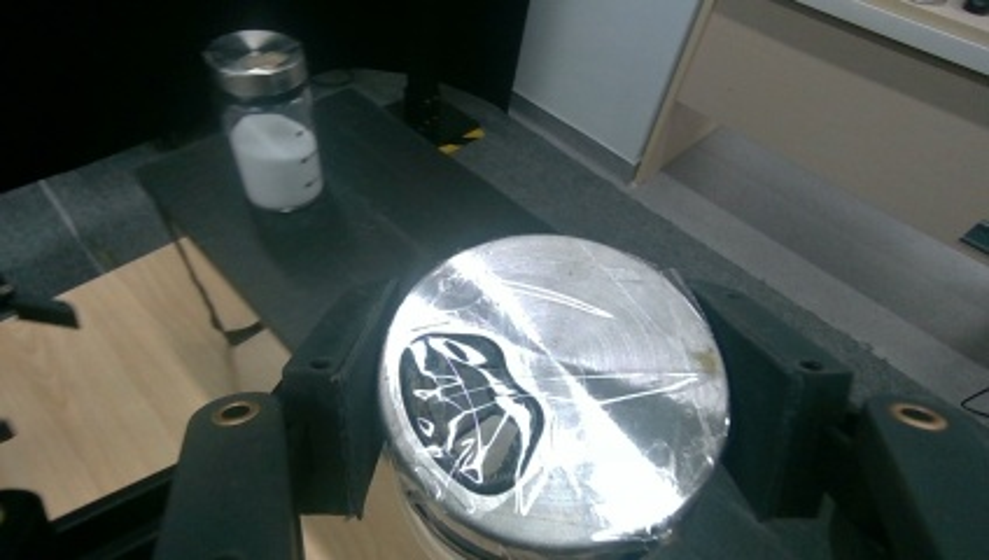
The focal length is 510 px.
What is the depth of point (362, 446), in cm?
8.1
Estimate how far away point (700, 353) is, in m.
0.084
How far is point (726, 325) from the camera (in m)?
0.088
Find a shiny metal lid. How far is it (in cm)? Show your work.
Position in the image: (255, 59)
Opposite edges: (213, 70), (303, 55)
Size in the image = sqrt((303 - 213)^2 + (70 - 55)^2) = 91 px
Real size ≈ 6.0 cm
Depth = focal length * real size / size in the image = 510 * 6.0 / 91 = 33.6 cm
